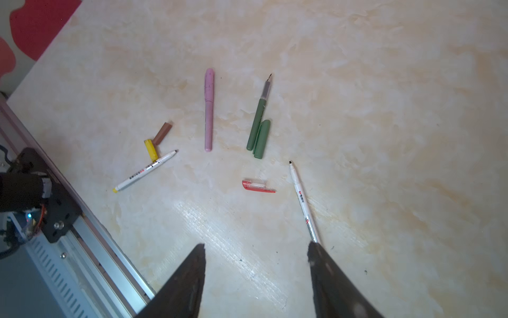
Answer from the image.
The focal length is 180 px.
Operator: If a sheet slid horizontally across the camera's lens and covered the dark green pen seen at 257,121 before the brown cap seen at 162,133, which side did it come in from, right or left?
A. right
B. left
Robot: A
Operator: Suppose a gust pushed the yellow cap seen at 150,150 rightward in the camera's view. Would that bring it nearer to the dark green pen seen at 257,121 side to side?
A. no
B. yes
Robot: B
Operator: If the photo is cropped starting at the lower edge, would the lilac pen seen at 209,110 be removed before the red cap seen at 257,185?
A. no
B. yes
Robot: A
Operator: To carry the brown cap seen at 162,133 over to the dark green cap seen at 262,139, should the arm head toward the right side of the frame?
A. yes
B. no
Robot: A
